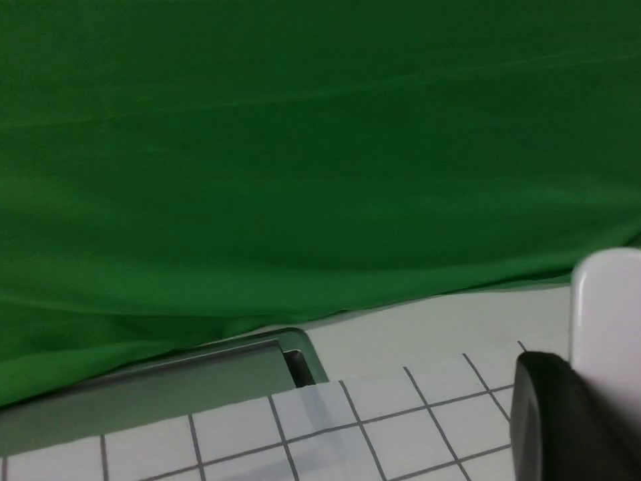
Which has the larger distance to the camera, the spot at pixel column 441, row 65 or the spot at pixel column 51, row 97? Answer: the spot at pixel column 441, row 65
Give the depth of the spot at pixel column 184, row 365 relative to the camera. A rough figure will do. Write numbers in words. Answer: fifteen inches
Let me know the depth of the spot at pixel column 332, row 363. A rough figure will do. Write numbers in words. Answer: sixteen inches
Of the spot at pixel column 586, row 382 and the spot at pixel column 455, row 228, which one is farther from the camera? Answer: the spot at pixel column 455, row 228
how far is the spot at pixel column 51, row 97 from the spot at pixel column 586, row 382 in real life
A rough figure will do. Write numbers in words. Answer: eleven inches
